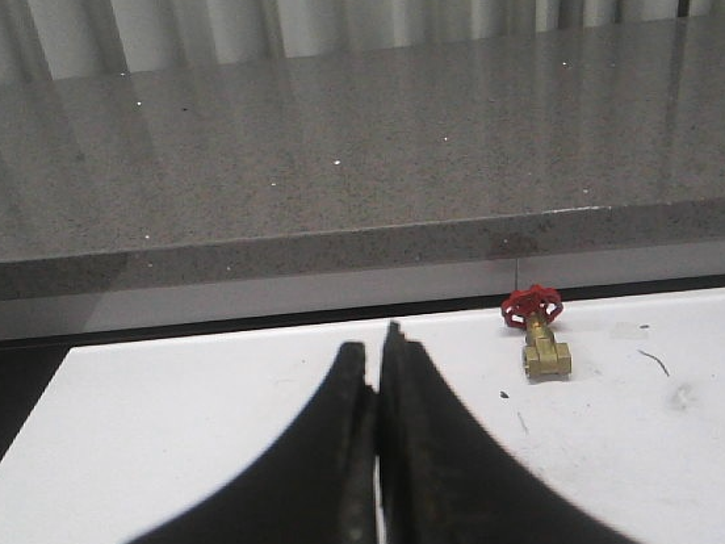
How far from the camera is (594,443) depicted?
1.485 feet

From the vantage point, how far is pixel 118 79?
3.612ft

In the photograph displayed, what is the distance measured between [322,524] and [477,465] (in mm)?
22

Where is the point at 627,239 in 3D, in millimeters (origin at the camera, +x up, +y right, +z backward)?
(28, 230, -554)

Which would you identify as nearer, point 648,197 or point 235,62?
point 648,197

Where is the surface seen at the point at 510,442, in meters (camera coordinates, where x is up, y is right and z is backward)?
(-0.121, 0.106, -0.464)

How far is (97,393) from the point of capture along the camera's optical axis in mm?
562

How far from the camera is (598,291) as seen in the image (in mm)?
599

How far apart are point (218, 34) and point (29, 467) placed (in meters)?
0.79

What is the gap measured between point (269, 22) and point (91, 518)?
0.88m

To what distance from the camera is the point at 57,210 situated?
659 millimetres

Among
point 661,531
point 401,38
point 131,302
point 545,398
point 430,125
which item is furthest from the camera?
point 401,38

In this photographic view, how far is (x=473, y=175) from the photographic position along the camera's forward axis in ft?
2.04

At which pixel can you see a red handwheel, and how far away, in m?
[532, 302], 0.537 m

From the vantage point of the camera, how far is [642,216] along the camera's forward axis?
540 millimetres

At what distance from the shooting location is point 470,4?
1.03 metres

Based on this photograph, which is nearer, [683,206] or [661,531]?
[661,531]

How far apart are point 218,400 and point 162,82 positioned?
2.259 ft
